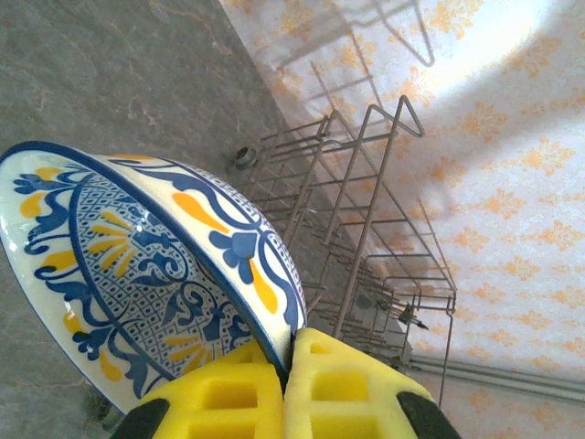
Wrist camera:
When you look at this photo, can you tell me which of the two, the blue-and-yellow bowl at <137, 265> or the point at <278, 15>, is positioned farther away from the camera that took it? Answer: The point at <278, 15>.
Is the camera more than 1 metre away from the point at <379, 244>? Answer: Nope.
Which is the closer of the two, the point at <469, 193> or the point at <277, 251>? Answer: The point at <277, 251>.
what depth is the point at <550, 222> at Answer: 0.525 metres.
